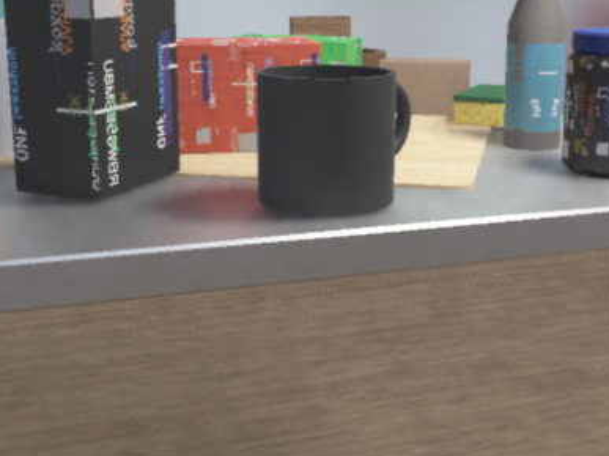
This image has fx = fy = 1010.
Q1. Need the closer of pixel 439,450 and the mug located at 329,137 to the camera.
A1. The mug located at 329,137.

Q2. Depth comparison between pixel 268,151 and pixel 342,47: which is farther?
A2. Pixel 342,47.

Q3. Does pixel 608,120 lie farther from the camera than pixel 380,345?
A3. No.

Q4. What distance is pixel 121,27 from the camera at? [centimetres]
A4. 62 centimetres.

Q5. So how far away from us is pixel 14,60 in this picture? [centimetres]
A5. 62 centimetres.

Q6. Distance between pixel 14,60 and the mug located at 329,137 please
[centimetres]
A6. 20 centimetres.

